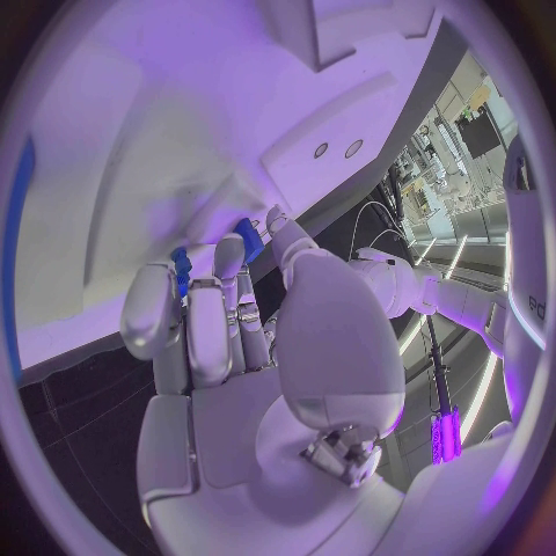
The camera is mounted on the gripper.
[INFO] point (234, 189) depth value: 85 millimetres
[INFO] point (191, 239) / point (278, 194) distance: 73 millimetres
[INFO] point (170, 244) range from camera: 89 millimetres
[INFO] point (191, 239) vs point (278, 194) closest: Point (191, 239)
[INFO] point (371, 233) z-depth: 632 millimetres
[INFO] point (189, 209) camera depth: 74 millimetres
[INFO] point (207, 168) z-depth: 60 millimetres
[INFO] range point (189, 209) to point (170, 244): 29 millimetres
